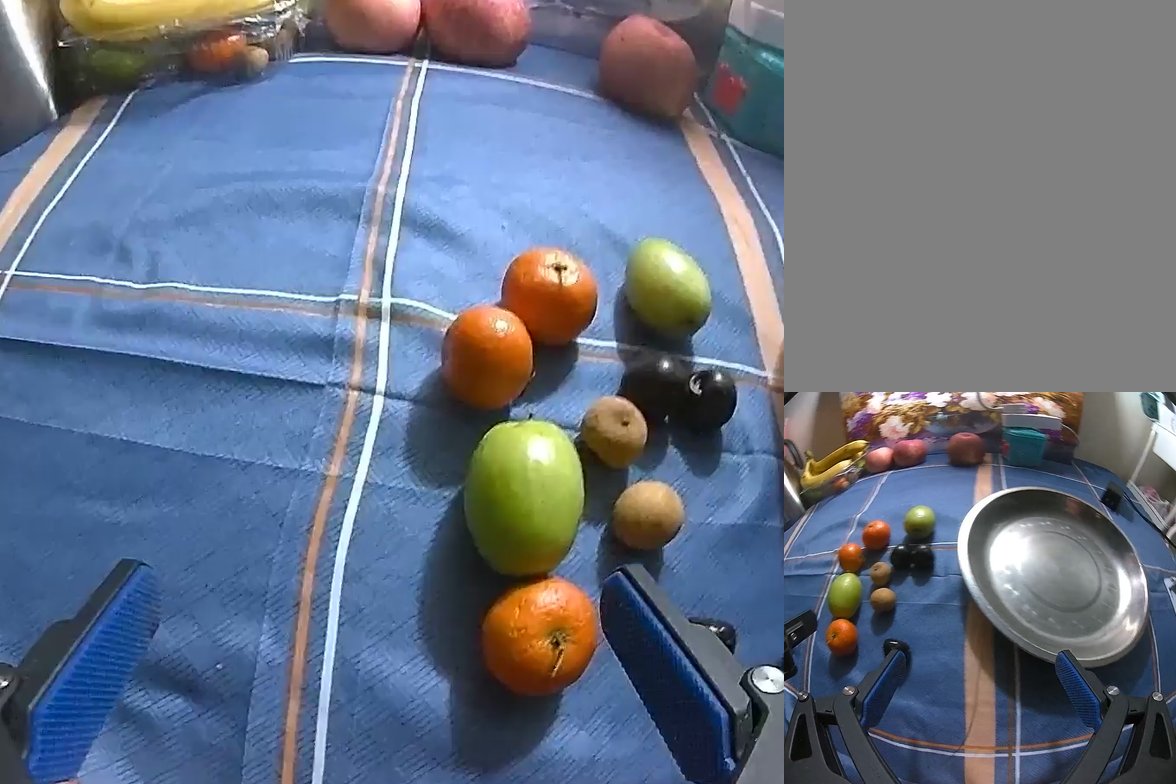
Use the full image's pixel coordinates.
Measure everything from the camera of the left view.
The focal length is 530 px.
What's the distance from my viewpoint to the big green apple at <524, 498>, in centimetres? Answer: 15 cm
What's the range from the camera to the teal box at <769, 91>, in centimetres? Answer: 28 cm
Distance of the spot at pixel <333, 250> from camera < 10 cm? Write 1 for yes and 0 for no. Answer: 0
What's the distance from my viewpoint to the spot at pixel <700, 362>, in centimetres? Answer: 22 cm
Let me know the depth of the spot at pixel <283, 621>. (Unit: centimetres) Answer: 16 cm
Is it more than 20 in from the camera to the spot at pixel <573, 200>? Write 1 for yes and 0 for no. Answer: 0
